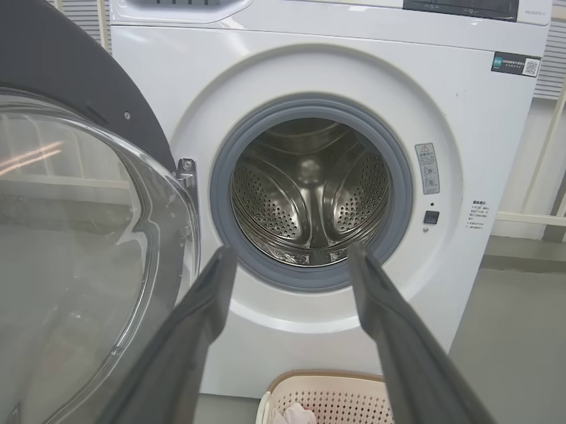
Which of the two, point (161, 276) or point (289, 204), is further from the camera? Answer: Point (289, 204)
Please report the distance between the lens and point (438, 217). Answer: 18.3 inches
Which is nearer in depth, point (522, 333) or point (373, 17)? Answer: Point (373, 17)
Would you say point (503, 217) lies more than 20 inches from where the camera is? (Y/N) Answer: Y
